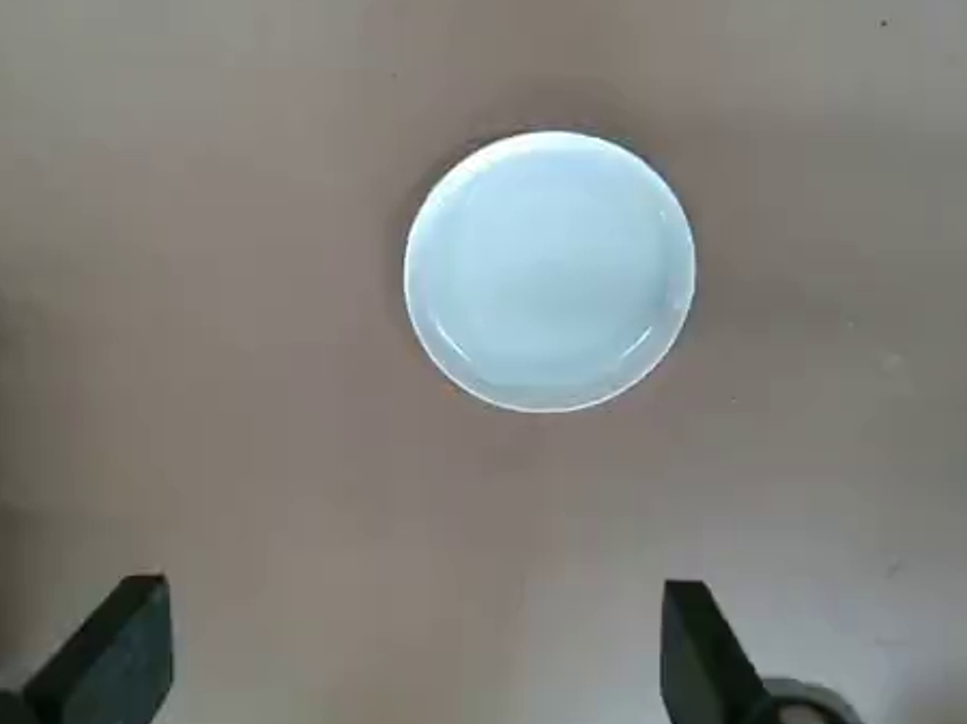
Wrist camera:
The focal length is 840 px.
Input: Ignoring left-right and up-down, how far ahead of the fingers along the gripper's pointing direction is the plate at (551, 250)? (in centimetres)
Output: 39.7 cm.
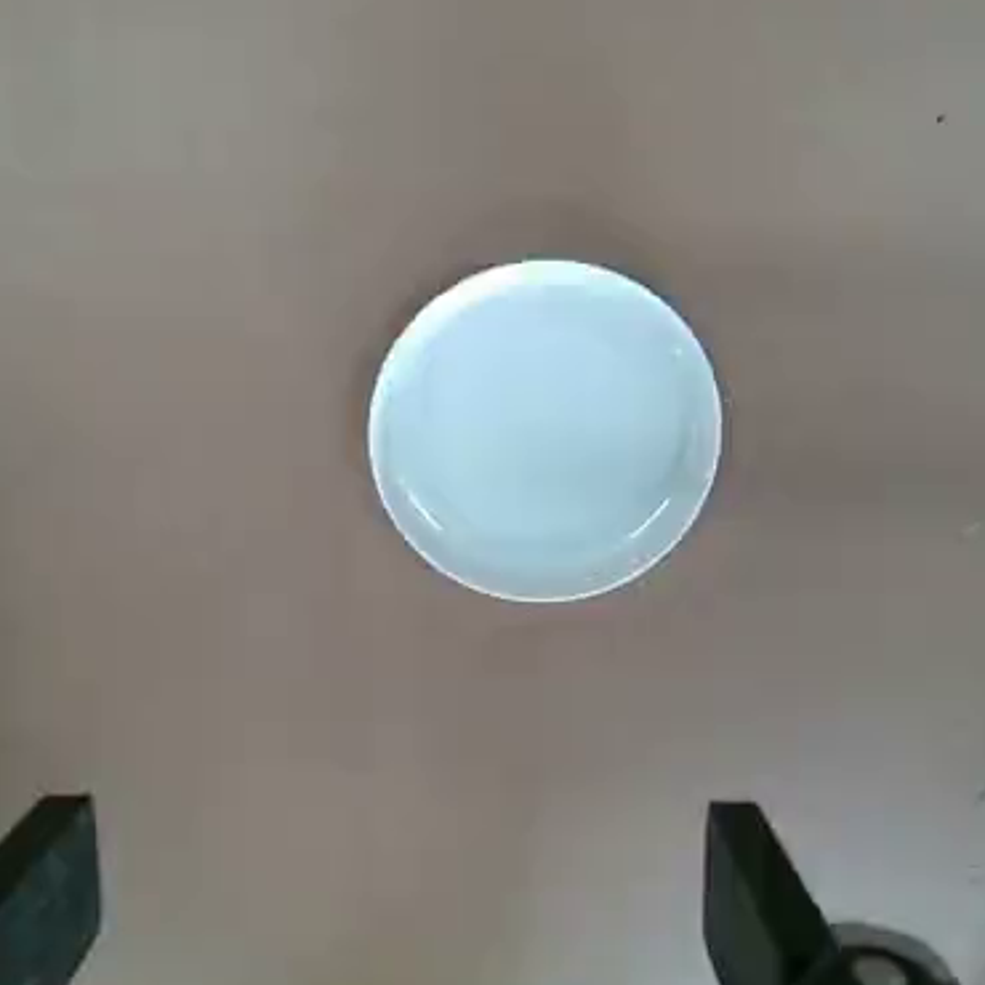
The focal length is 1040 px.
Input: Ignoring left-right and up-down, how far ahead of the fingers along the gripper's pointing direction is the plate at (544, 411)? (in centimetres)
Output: 41.0 cm.
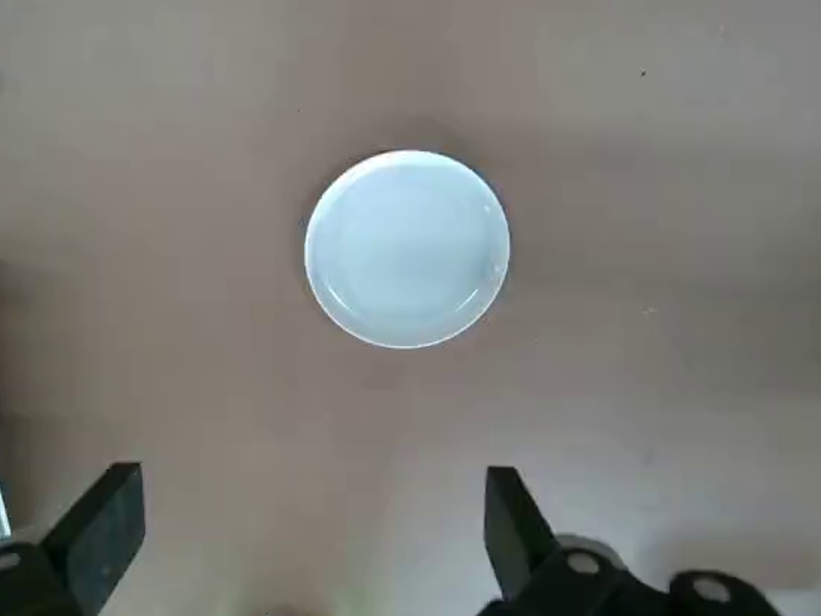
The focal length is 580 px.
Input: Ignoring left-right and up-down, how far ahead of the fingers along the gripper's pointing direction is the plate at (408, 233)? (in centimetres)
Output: 39.2 cm.
